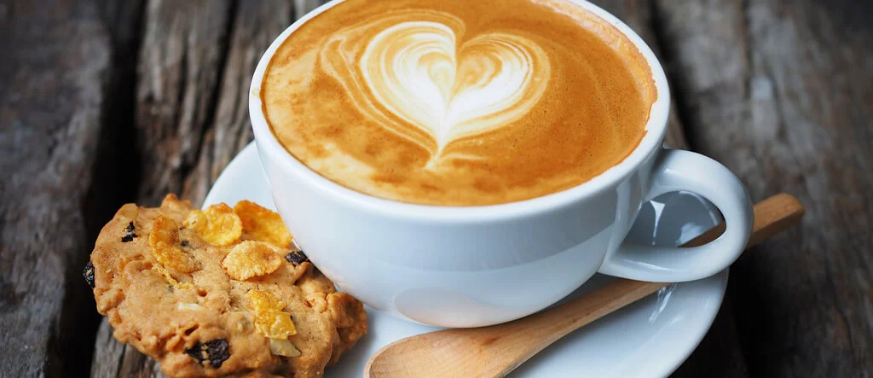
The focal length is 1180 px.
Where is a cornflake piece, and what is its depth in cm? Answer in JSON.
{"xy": [262, 223], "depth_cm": 32.2}
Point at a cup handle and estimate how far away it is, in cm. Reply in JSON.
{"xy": [698, 256], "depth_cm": 30.0}
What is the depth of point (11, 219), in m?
0.367
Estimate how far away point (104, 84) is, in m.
0.419
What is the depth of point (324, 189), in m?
0.267
